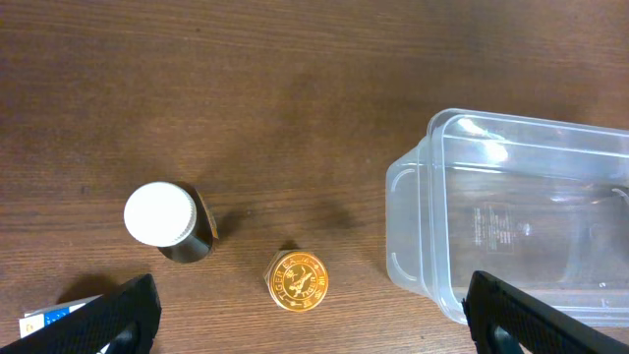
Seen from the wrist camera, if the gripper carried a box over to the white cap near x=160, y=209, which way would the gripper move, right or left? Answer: Left
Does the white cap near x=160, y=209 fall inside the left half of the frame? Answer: Yes
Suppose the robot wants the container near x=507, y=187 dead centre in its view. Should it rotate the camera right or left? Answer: Right
